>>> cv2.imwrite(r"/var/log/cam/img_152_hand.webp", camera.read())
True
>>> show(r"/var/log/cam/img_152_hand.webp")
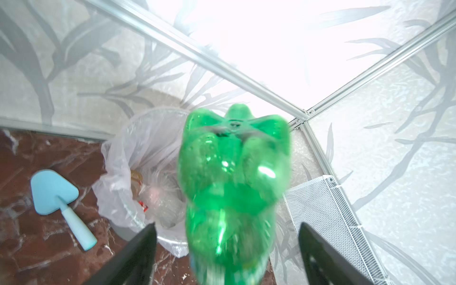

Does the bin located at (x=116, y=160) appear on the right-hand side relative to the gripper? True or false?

false

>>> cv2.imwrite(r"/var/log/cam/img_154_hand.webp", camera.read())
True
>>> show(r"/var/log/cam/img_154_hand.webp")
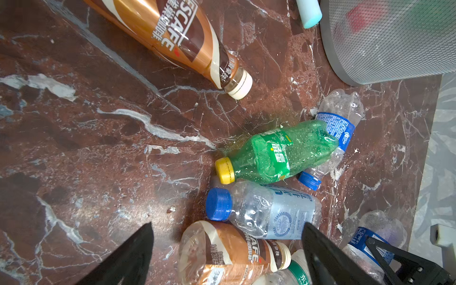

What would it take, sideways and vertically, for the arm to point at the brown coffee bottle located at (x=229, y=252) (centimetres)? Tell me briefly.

0 centimeters right and 7 centimeters down, then it's aligned.

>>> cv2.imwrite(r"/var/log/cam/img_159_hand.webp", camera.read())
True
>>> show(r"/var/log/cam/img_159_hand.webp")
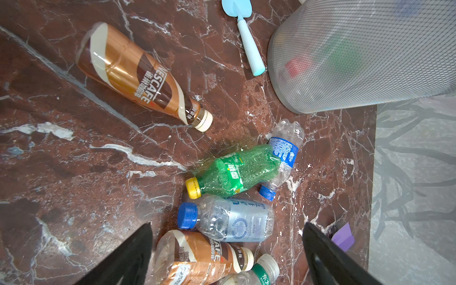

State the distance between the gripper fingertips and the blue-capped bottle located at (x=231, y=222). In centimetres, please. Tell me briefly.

I'd put it at 15 centimeters.

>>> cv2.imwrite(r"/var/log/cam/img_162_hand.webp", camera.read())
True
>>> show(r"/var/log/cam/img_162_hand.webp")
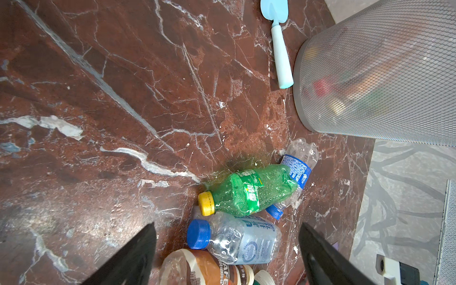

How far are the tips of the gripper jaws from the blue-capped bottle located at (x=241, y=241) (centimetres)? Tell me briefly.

Estimated at 15 centimeters.

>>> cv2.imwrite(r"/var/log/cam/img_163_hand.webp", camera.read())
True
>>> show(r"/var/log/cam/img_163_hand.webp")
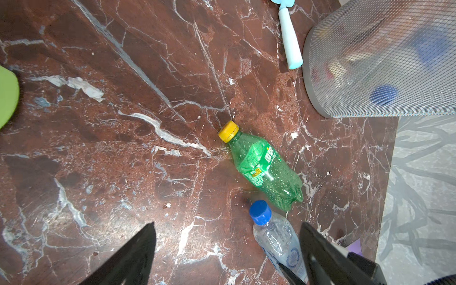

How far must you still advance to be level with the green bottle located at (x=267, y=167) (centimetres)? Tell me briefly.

12 centimeters in the pointing direction.

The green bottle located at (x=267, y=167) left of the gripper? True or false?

false

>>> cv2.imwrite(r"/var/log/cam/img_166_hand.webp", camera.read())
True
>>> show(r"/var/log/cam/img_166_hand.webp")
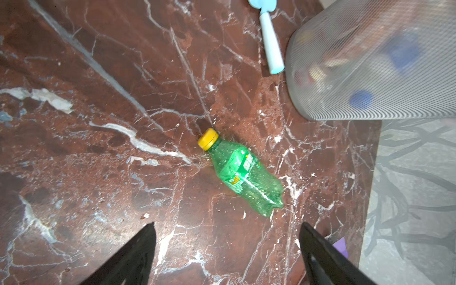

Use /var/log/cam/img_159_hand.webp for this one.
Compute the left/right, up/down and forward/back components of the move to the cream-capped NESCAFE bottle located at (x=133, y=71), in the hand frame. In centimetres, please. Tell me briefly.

Move 10 centimeters left, 7 centimeters up and 13 centimeters forward.

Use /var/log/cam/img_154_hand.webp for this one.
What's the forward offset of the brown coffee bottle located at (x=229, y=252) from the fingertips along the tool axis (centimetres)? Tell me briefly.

Around 3 centimeters to go.

